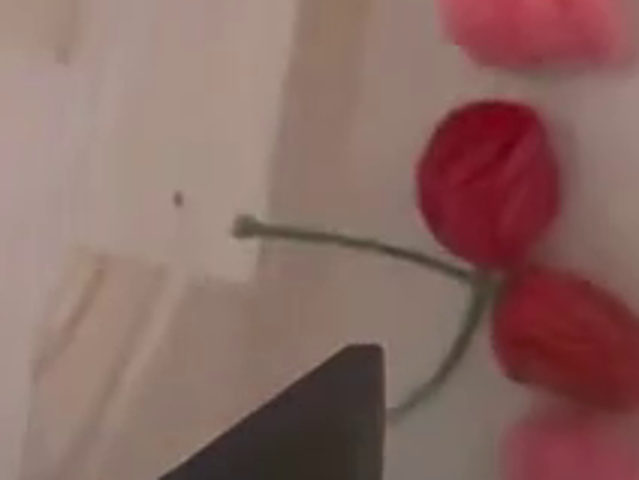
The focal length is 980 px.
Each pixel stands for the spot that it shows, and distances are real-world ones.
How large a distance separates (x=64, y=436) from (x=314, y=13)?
97mm

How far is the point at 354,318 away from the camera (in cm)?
17.3

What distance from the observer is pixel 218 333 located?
0.186 metres

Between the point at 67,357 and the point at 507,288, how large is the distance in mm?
94

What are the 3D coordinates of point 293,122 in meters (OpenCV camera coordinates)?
(-0.004, -0.021, 0.176)

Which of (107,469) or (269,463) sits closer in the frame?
(269,463)

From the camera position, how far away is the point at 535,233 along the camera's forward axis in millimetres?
146

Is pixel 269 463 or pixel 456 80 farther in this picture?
pixel 456 80

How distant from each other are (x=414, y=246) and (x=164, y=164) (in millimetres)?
52

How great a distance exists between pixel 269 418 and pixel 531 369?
72 mm

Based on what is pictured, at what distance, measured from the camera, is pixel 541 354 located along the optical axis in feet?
0.479

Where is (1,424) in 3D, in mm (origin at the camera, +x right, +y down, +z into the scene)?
(-63, 37, 212)

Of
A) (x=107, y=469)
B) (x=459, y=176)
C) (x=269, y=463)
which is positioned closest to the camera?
(x=269, y=463)

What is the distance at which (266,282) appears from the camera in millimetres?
180

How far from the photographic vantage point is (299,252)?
0.177 m

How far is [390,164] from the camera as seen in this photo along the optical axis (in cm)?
16.8

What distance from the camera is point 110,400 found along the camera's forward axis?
0.652 feet

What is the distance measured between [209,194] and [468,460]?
67 mm

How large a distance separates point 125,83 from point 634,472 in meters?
0.117

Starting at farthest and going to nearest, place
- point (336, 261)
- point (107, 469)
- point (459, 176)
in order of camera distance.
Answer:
point (107, 469), point (336, 261), point (459, 176)

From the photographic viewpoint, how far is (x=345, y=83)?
0.171 m

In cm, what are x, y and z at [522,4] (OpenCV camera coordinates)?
(2.9, -3.3, 13.5)
